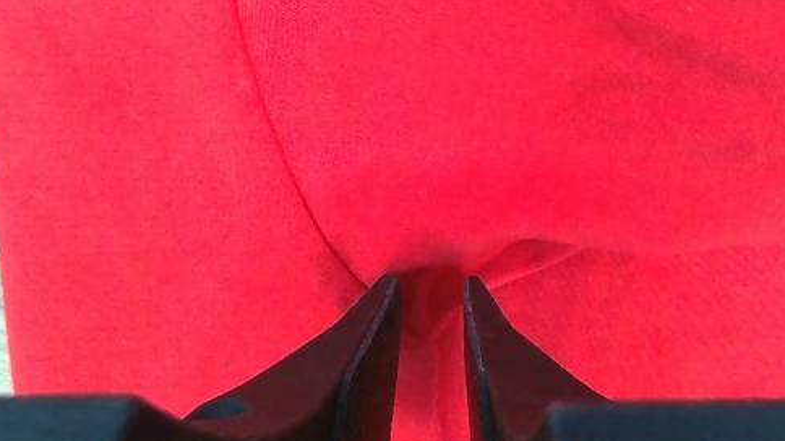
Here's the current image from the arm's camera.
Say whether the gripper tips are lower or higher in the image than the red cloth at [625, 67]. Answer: lower
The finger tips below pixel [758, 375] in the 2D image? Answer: no
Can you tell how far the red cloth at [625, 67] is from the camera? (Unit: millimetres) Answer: 144
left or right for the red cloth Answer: right
